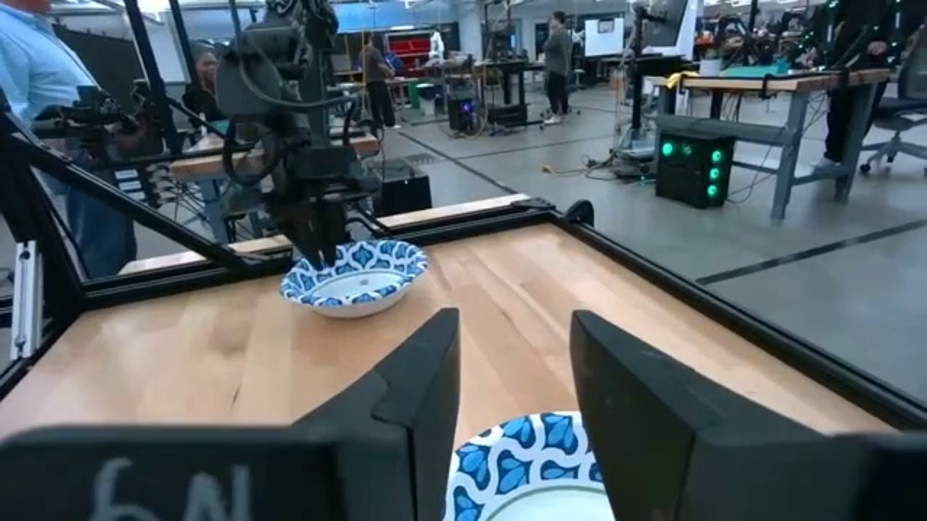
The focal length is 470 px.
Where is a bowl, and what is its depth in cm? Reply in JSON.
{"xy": [342, 284], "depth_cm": 62.7}
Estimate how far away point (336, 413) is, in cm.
6.1
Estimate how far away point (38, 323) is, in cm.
57.6
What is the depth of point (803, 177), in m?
2.932
